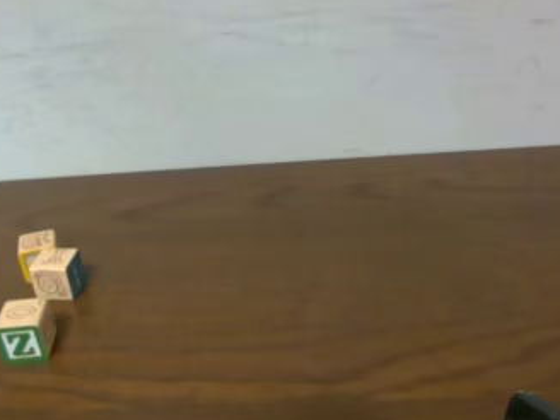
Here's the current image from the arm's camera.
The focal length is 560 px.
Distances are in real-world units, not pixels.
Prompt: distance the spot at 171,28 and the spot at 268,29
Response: 93 millimeters.

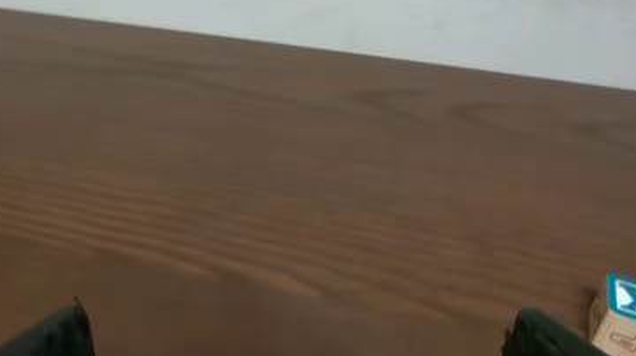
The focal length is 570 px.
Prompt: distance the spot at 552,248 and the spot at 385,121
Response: 174 millimeters.

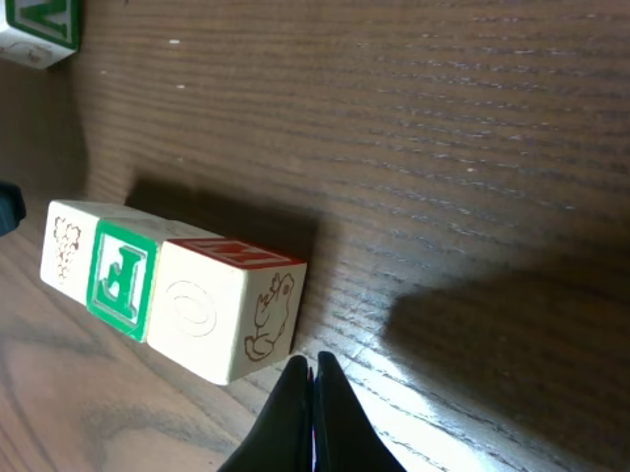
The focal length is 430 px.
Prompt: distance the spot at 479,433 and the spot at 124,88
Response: 172 millimeters.

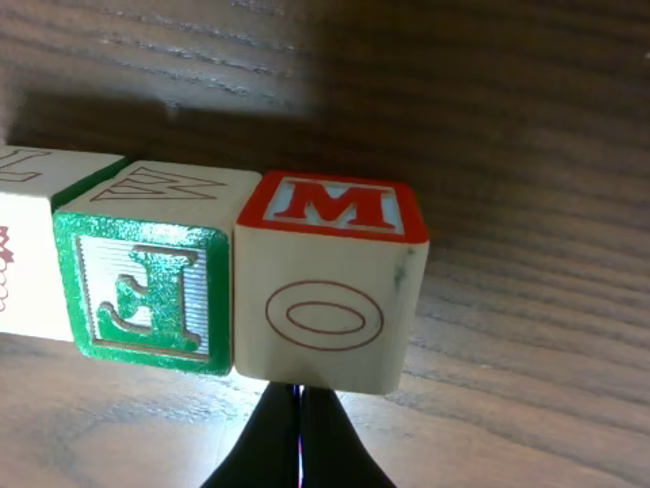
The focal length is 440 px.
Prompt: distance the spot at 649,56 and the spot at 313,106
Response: 59 millimeters.

